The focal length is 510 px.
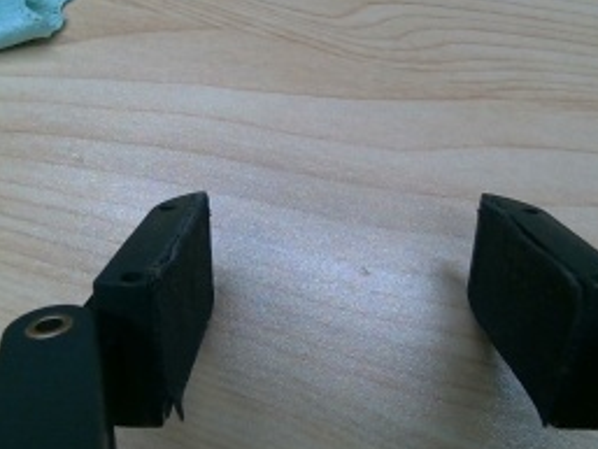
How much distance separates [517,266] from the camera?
0.253 feet

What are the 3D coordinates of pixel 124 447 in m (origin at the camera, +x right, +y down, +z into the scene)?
(-0.032, 0.041, 0.093)

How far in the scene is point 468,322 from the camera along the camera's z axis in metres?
0.10

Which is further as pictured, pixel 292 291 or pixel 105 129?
pixel 105 129

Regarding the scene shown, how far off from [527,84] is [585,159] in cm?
2.6

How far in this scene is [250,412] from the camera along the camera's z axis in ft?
0.32

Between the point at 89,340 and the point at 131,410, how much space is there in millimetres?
15

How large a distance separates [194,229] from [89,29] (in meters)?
0.10

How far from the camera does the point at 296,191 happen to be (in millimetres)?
120

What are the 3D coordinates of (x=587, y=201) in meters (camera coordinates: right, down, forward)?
(0.068, -0.006, 0.118)

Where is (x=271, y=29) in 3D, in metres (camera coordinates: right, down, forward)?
(-0.008, -0.057, 0.146)

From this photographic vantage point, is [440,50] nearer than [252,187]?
No

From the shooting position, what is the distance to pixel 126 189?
12.0 centimetres

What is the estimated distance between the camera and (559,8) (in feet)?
0.50

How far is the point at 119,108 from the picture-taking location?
132mm

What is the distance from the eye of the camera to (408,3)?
152 millimetres

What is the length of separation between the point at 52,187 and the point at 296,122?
0.202ft

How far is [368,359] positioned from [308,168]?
0.155 feet

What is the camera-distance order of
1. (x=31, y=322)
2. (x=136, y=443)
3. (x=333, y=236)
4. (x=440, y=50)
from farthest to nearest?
1. (x=440, y=50)
2. (x=333, y=236)
3. (x=136, y=443)
4. (x=31, y=322)

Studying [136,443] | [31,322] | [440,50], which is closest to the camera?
[31,322]

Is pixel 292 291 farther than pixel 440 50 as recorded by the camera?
No

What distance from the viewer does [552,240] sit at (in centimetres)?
7.3
